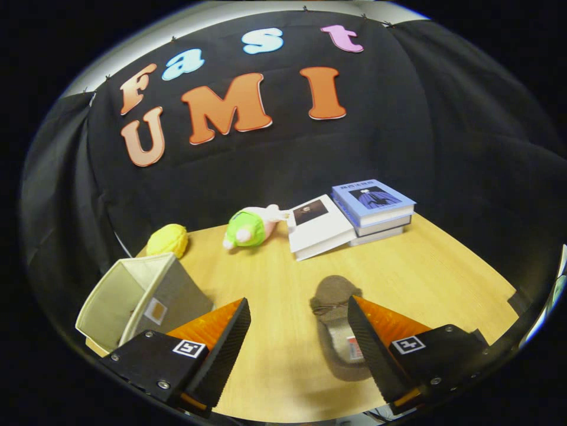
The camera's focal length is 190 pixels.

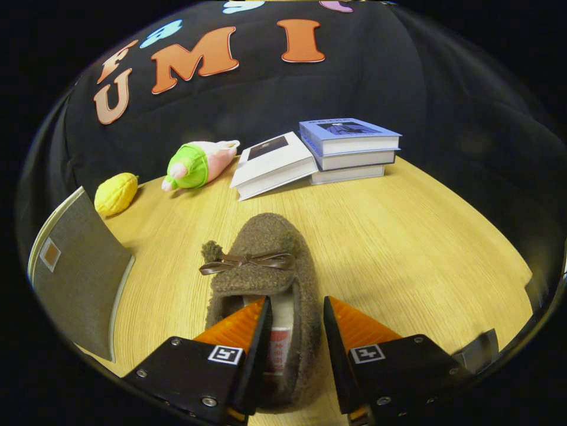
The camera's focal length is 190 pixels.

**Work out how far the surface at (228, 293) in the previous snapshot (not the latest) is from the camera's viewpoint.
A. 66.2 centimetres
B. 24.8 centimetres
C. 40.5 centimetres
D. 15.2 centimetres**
C

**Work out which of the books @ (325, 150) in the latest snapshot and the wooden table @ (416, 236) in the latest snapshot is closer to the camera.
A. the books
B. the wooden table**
B

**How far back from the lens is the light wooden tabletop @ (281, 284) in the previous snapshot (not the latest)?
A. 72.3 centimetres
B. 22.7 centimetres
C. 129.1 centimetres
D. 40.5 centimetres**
D

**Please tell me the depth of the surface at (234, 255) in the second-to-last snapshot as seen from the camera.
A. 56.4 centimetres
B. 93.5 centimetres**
A

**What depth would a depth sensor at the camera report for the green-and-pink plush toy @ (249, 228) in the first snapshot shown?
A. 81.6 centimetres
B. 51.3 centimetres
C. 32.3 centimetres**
B

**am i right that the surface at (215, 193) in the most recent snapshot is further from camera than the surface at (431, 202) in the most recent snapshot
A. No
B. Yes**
B

